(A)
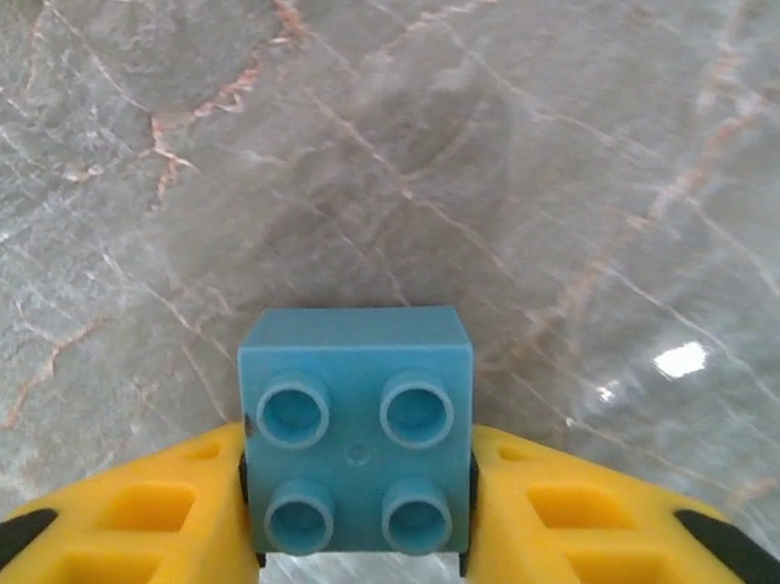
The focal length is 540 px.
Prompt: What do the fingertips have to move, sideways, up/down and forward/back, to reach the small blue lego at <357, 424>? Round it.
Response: Shift 0 cm to the left, 2 cm up and 1 cm back.

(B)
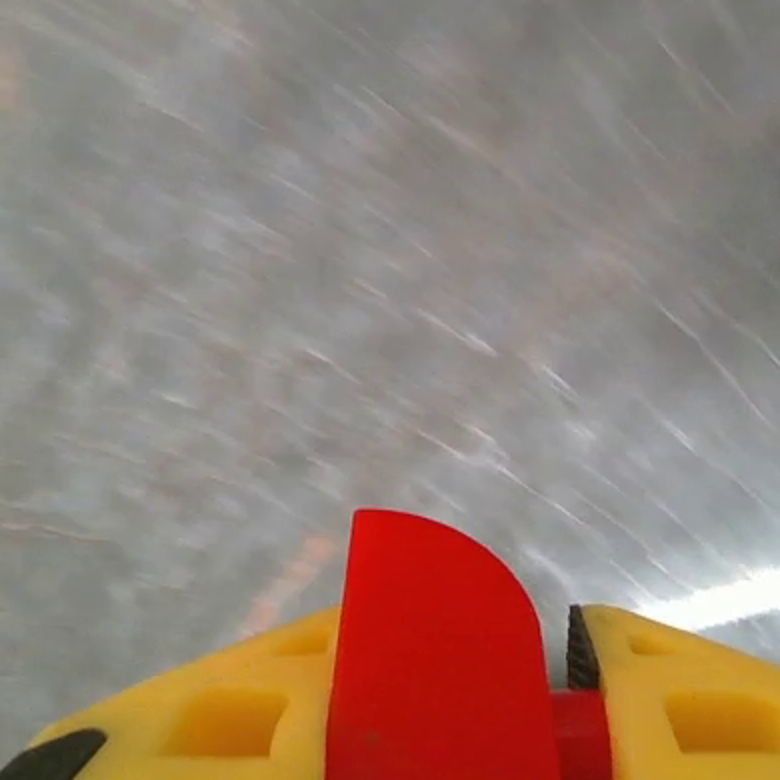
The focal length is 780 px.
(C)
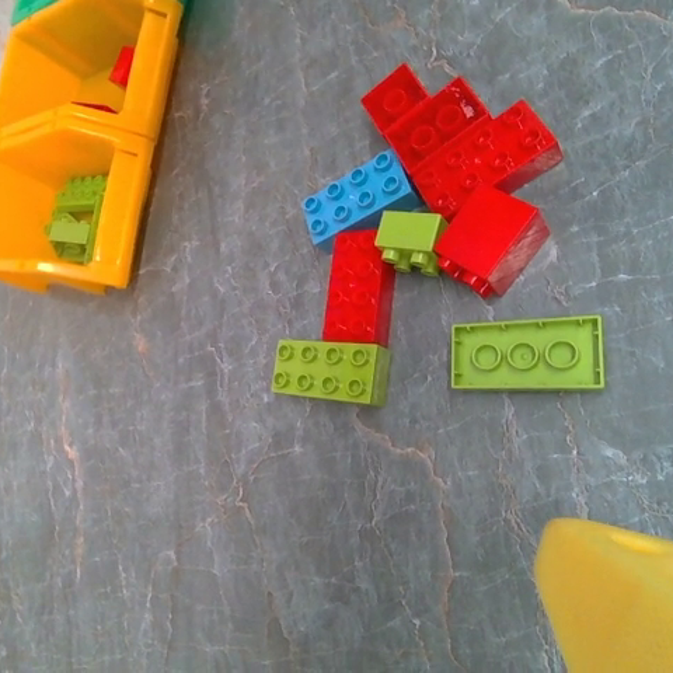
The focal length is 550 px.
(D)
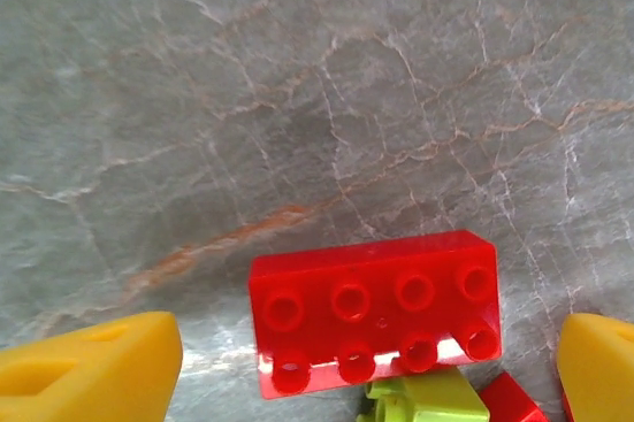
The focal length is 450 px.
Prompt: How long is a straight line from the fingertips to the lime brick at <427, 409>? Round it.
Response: My estimate: 3 cm.

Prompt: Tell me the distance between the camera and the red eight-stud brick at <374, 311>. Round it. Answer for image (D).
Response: Somewhere near 11 cm.

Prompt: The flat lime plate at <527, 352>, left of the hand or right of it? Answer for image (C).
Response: Should be right.

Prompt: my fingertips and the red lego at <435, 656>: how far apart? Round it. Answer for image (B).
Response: Looks like 3 cm.

